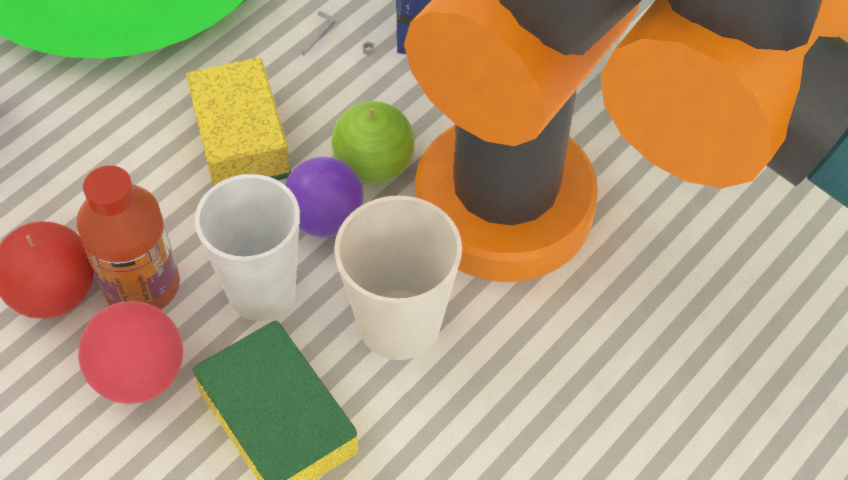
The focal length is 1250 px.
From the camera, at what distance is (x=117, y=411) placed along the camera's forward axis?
2.717 feet

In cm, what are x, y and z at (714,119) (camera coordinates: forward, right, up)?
(63.7, 14.8, 6.1)

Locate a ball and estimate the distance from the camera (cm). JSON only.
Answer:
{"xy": [130, 352], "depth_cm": 78.2}

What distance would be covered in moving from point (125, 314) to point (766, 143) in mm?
409

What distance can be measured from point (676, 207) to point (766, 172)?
0.257 ft

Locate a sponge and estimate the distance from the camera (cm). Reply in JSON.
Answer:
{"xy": [239, 121], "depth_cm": 91.3}

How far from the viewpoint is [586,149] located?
0.951 metres

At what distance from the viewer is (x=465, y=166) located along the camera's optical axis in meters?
0.842

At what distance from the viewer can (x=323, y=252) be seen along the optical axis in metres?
0.898

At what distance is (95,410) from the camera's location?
32.62 inches

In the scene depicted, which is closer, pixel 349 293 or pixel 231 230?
pixel 349 293

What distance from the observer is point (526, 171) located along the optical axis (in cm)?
82.0

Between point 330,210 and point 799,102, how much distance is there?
347 mm

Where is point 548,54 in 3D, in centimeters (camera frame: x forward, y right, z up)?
(70.4, 7.0, 10.4)

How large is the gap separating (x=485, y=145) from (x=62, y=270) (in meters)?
0.291

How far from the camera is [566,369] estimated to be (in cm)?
84.8

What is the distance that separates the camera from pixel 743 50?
61.3cm

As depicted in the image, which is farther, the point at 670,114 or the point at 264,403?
the point at 264,403

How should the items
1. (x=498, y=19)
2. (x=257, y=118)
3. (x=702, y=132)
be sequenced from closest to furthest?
1. (x=702, y=132)
2. (x=498, y=19)
3. (x=257, y=118)
